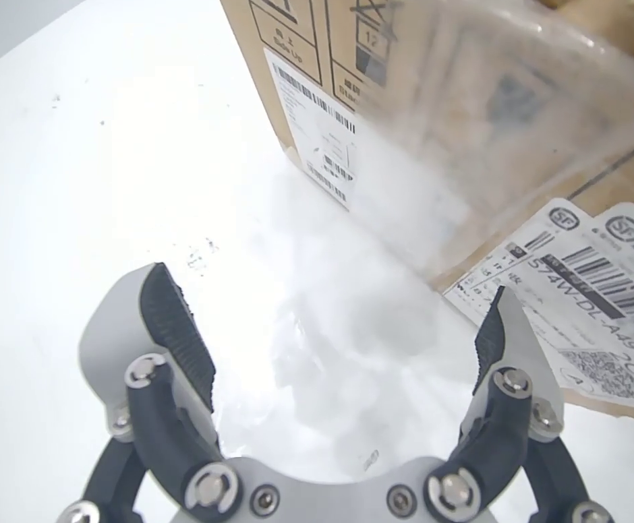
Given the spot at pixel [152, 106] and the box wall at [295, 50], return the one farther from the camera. the spot at pixel [152, 106]
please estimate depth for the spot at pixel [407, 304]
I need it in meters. 0.197 m
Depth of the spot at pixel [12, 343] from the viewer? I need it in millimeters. 221 mm
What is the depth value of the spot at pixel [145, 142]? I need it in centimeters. 24.6 cm
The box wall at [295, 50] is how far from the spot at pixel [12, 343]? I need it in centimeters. 26.5 cm
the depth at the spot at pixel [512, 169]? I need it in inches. 3.0 in
